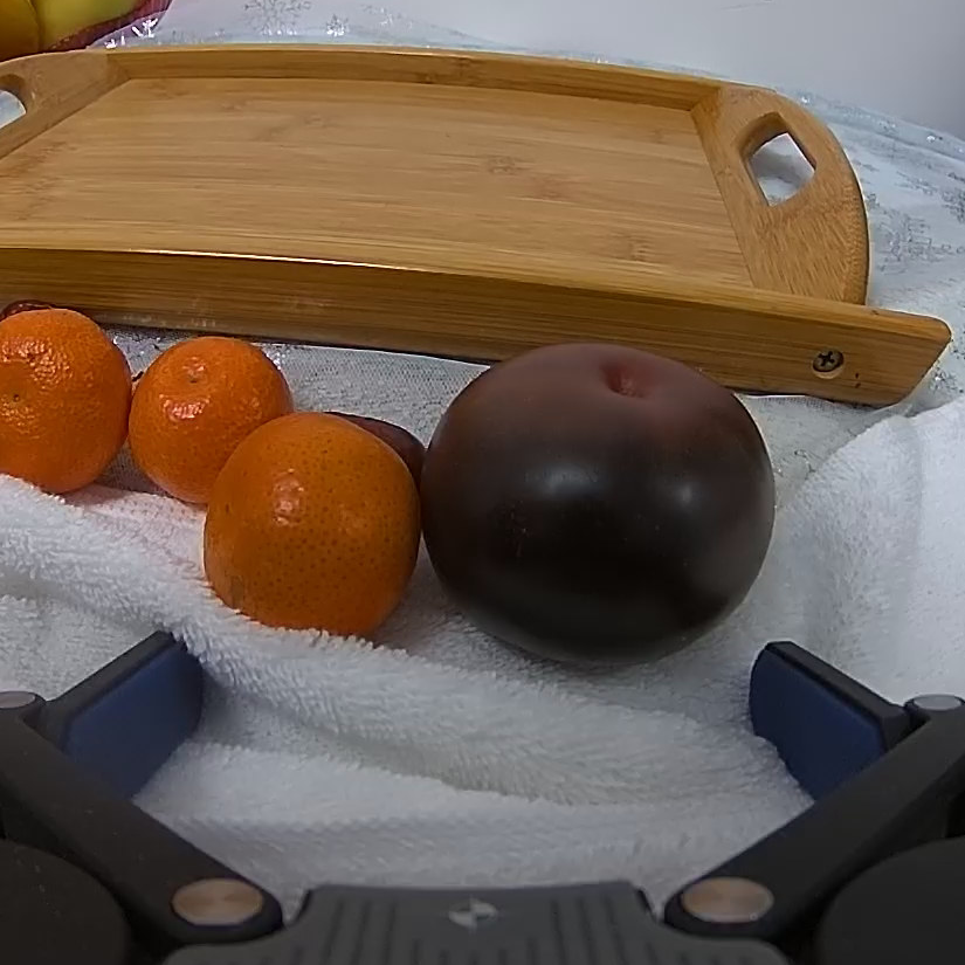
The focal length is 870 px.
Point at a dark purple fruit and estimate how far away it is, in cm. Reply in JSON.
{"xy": [593, 484], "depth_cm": 13.5}
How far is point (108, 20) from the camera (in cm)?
49.2
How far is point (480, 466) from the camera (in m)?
0.143
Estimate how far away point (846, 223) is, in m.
0.230
